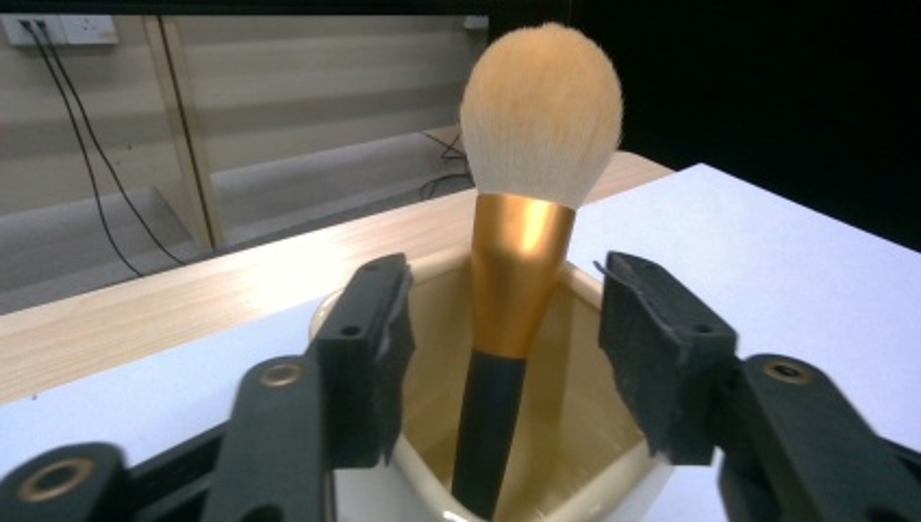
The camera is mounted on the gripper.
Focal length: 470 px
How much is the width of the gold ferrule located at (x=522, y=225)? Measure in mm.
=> The true width of the gold ferrule located at (x=522, y=225) is 24 mm.
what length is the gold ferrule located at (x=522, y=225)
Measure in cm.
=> The length of the gold ferrule located at (x=522, y=225) is about 4.5 cm.
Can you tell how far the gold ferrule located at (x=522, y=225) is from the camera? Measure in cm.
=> Relative to the camera, the gold ferrule located at (x=522, y=225) sits at a depth of 13.1 cm.
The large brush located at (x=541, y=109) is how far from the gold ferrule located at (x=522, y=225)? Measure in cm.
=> The large brush located at (x=541, y=109) lies at a distance from the gold ferrule located at (x=522, y=225) of about 3.1 cm.
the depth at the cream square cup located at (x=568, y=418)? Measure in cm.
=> The z-distance from the camera to the cream square cup located at (x=568, y=418) is 16.2 cm.
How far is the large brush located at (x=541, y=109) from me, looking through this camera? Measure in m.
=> The large brush located at (x=541, y=109) has a depth from the camera of 0.122 m.
